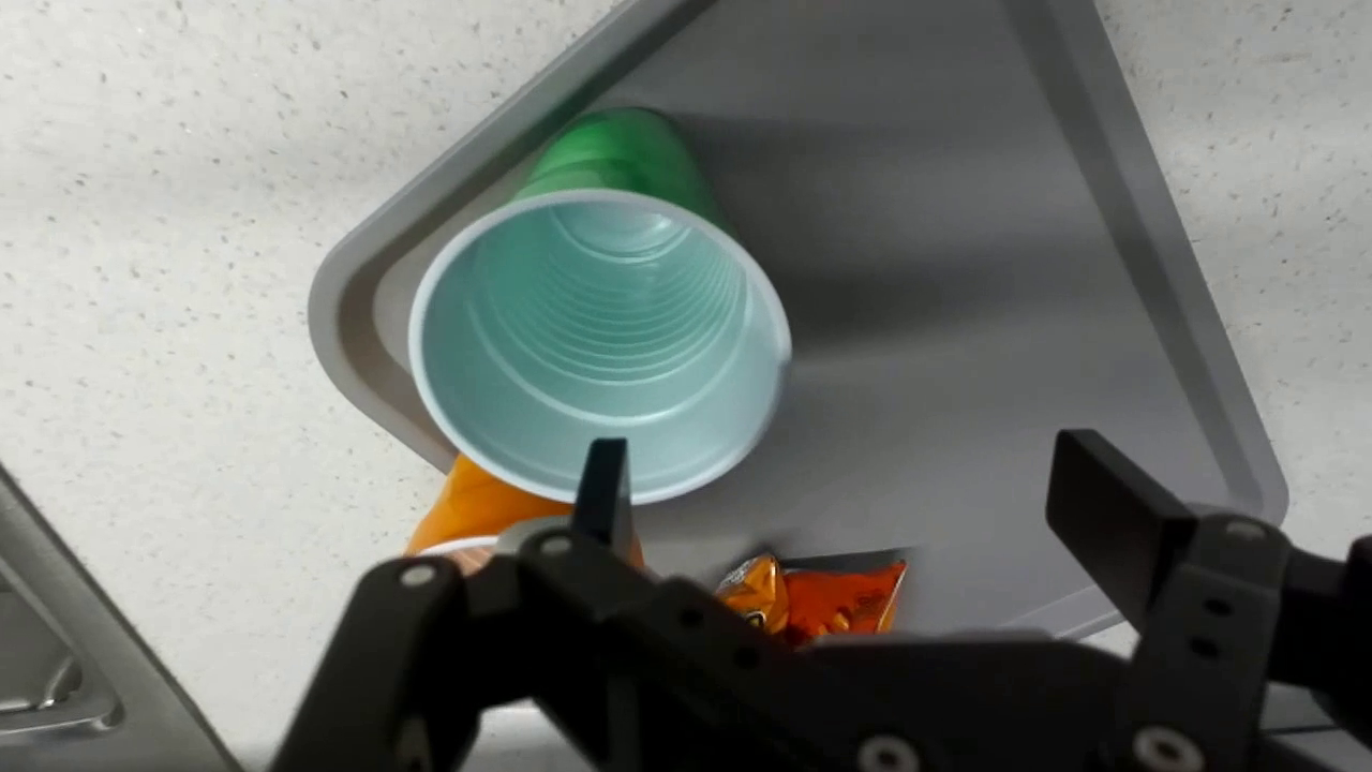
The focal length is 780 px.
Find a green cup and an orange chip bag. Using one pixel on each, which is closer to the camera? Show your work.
Green cup: pixel (597, 317), depth ~ 26.3 cm
Orange chip bag: pixel (750, 591), depth ~ 38.1 cm
Compare the depths: 26.3 < 38.1
Closer to the camera: green cup
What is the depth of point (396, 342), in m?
0.33
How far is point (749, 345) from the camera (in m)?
0.22
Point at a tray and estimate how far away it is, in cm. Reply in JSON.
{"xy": [916, 140], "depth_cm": 28.3}
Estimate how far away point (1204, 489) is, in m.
0.40
